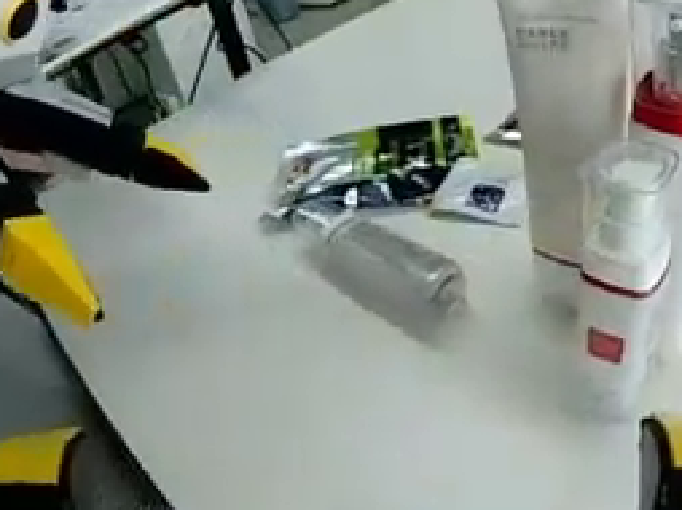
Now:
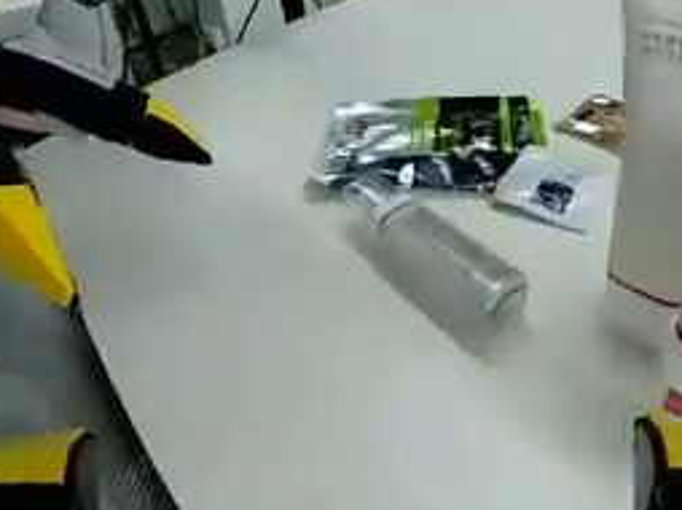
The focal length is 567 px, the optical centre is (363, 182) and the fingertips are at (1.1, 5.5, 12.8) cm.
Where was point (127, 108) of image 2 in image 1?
[128, 142]
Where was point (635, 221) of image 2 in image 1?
[541, 196]
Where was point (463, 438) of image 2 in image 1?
[422, 416]
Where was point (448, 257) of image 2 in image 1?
[389, 260]
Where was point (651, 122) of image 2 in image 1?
[537, 106]
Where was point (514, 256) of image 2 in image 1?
[449, 250]
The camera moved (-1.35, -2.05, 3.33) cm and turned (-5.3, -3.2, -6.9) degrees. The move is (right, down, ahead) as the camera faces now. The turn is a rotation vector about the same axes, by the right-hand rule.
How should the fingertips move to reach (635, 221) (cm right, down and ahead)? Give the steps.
Match in image 1: (541, 196)
Lens distortion: too large to triangulate
Estimated depth ≈ 20.7 cm
Right of the camera ≈ 10.8 cm
Down from the camera ≈ 1.6 cm
From the fingertips = (right, down, depth) − fingertips = (10.8, 1.6, 20.7) − (1.1, 5.5, 12.8) = (9.7, -3.9, 7.9) cm
Would the fingertips close on that exact spot? no
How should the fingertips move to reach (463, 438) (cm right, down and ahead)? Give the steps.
Match in image 1: (422, 416)
Lens distortion: too large to triangulate
Estimated depth ≈ 21.4 cm
Right of the camera ≈ 4.1 cm
Down from the camera ≈ 10.6 cm
From the fingertips = (right, down, depth) − fingertips = (4.1, 10.6, 21.4) − (1.1, 5.5, 12.8) = (3.0, 5.1, 8.6) cm
Would the fingertips close on that exact spot? no
